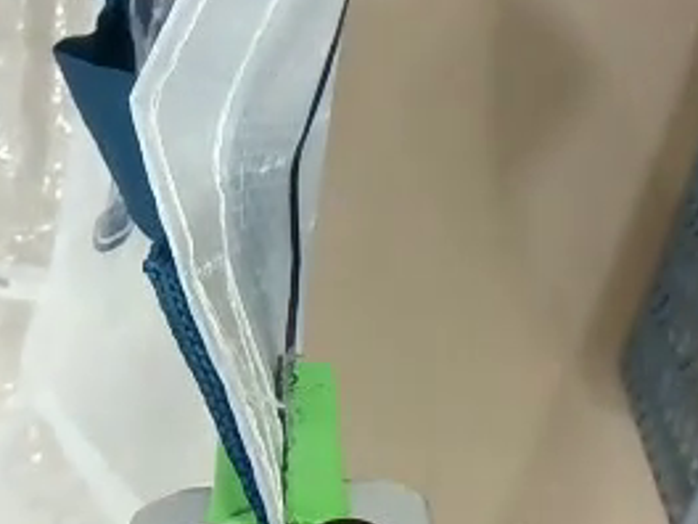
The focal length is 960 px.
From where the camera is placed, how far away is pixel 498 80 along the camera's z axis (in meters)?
0.343

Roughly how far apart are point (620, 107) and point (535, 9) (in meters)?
0.048

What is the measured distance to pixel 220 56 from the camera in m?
0.102

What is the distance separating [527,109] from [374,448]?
0.480ft

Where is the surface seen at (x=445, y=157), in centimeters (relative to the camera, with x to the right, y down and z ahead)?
(3.6, -3.8, 35.0)

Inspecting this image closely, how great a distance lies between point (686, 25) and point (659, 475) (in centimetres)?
16.7

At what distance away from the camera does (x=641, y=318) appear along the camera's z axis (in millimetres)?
360

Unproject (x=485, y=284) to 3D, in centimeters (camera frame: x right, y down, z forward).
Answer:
(5.2, 0.9, 36.2)

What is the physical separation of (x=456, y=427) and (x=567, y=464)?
50 mm

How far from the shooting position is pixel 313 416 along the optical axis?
13.1 cm

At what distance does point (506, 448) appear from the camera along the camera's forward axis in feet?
1.243

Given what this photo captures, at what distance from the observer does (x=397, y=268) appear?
1.186ft

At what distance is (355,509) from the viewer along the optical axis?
0.118 m

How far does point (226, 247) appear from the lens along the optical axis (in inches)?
4.40

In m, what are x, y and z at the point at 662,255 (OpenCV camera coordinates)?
(0.121, -0.002, 0.356)

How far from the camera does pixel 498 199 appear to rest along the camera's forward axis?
0.354 m
